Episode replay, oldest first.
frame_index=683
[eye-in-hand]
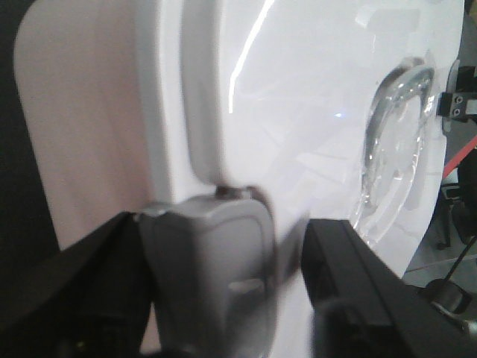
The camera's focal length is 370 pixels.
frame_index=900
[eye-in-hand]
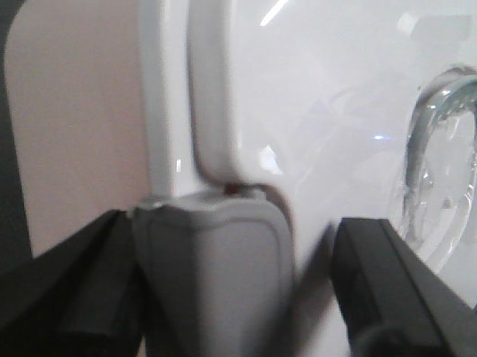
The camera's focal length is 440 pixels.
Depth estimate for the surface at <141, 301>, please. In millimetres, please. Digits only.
93
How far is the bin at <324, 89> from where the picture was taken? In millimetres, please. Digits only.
108
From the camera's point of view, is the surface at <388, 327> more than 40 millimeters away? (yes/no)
Yes
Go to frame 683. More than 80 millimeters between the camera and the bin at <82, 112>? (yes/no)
Yes
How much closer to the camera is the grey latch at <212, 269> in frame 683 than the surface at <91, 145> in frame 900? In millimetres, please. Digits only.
22
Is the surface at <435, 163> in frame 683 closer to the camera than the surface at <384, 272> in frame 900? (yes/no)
No
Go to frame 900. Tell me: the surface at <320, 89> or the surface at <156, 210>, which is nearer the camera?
surface at <156, 210>
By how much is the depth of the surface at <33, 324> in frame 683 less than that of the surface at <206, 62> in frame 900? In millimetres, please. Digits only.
22
